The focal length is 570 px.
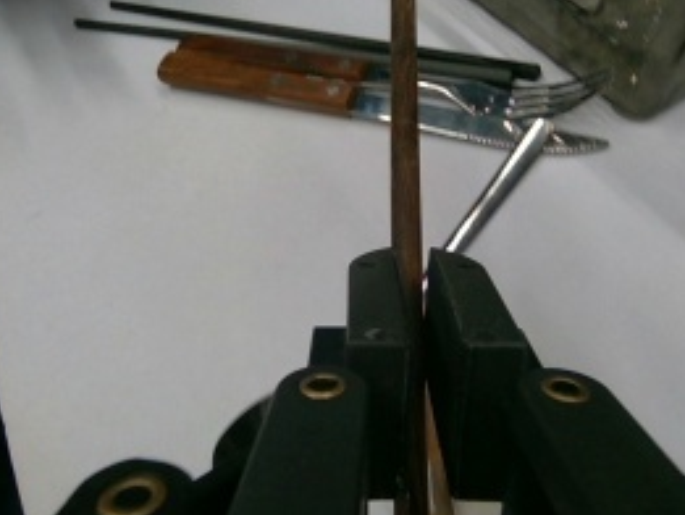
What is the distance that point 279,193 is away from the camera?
0.234m

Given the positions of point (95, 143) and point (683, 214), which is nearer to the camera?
point (683, 214)

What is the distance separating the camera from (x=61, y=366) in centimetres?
20.1

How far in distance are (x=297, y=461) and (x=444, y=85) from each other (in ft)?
0.734

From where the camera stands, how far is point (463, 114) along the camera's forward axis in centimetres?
24.3

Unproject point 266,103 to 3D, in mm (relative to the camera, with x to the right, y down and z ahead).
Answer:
(-35, -72, 266)

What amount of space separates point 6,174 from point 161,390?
0.140 meters

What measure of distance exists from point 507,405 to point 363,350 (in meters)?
0.020

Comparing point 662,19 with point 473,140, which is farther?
point 473,140

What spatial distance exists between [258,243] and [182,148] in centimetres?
6.8

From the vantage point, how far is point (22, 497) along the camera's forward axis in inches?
6.94

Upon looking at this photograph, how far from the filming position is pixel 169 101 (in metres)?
0.274

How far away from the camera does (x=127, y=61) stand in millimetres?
296

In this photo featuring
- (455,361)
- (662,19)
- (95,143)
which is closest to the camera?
(455,361)

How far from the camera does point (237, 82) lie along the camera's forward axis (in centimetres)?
25.9

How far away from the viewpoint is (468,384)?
0.241 feet

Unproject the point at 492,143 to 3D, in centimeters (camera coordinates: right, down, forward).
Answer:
(6.2, -4.7, 23.3)
